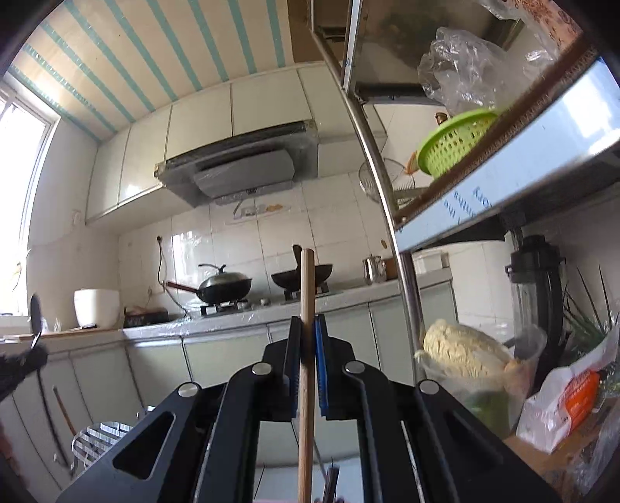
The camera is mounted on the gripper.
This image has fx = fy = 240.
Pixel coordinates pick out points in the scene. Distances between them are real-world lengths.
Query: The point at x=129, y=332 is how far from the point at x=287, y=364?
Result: roughly 121.6 cm
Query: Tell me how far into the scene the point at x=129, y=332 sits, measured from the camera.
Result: roughly 89.1 cm
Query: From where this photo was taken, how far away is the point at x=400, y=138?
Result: roughly 103.2 cm
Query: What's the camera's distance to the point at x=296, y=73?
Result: roughly 123.2 cm
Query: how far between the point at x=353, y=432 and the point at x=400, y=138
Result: roughly 139.7 cm
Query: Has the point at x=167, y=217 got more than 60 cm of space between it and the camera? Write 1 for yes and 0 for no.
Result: 1
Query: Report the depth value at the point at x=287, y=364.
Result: roughly 8.5 cm
